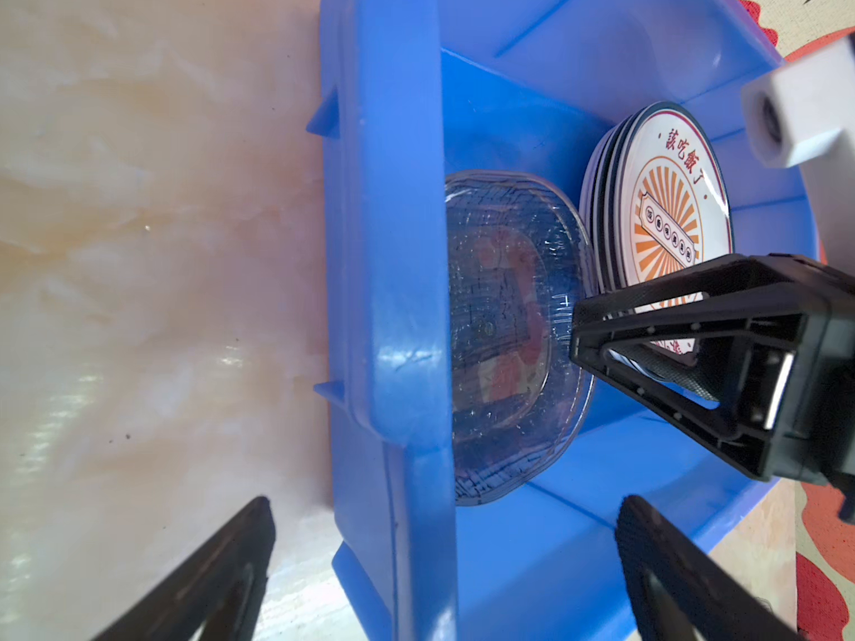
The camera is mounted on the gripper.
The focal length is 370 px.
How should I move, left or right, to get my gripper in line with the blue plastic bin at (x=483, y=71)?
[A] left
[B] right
B
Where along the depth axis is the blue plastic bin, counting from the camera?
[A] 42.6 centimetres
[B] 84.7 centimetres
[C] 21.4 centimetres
C
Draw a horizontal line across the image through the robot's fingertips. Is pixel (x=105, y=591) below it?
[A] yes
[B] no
A
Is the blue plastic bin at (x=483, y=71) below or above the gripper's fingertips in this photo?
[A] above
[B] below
A
